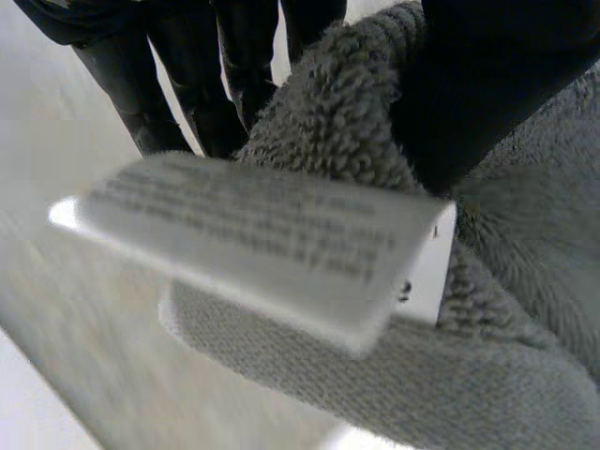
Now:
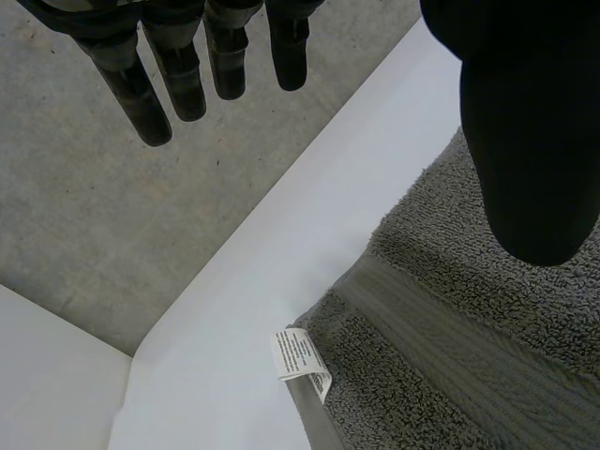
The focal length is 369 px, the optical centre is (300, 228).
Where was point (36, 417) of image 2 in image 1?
out of view
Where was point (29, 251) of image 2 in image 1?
[143, 425]
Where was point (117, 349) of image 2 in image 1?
out of view
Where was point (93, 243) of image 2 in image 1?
[201, 424]
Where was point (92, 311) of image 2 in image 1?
out of view
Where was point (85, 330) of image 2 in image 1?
out of view
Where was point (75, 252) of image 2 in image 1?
[182, 432]
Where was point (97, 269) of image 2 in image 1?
out of view
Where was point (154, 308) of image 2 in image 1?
out of view
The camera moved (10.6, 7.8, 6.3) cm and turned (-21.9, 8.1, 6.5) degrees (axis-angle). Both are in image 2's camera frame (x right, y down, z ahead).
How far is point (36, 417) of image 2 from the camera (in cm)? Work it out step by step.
In image 1: out of view, so can't triangulate
Depth ≈ 40.1 cm
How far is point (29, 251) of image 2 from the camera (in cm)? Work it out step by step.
In image 1: (143, 425)
Lens distortion: small
Corrected for the turn = (143, 425) rotated by (21.9, -8.1, -6.5) degrees = (117, 292)
Parallax in x = 117 - 29 = 88 px
Pixels from centre = 117 - 300 = -183 px
Depth = (focal length × move right - pixels from centre × move ahead) / parallax = (369 × 10.6 - (-183) × 6.3) / 88 = (3911.4 - (-1152.9)) / 88 = 5064.3 / 88 = 57.5 cm
